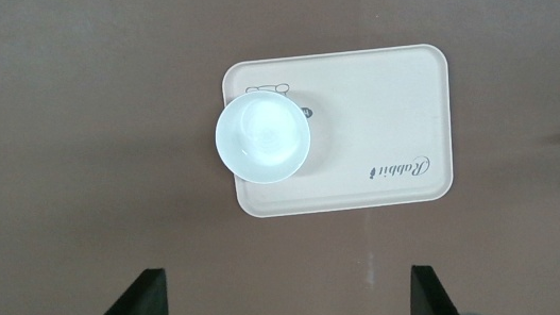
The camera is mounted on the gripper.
(1) You're looking through the wrist camera. How would you move to aim straight at the tray at (399,125)? I need it in cm.
Solution: right 12.4 and up 1.7
(2) Distance from the jaw tips to the bowl at (262,137) along the approach axis? I need it in cm.
Solution: 39.7
